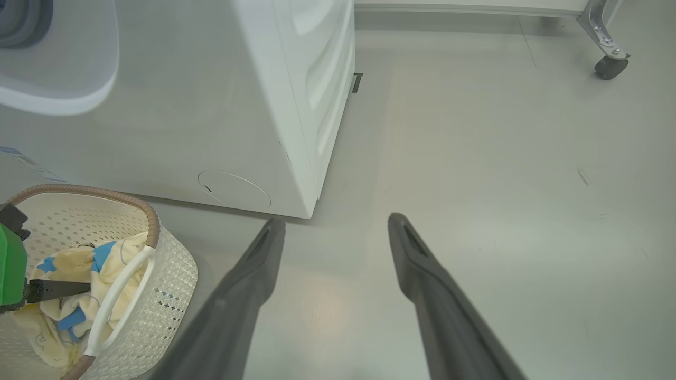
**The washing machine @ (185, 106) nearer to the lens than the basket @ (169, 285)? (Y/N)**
Y

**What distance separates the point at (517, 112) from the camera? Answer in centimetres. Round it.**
It's 54 centimetres away.

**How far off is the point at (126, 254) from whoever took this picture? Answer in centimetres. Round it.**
Somewhere near 34 centimetres.

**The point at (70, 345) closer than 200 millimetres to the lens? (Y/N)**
N

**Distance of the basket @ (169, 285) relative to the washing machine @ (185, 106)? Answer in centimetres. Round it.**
The distance is about 21 centimetres.

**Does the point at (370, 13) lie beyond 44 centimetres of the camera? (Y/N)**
Y

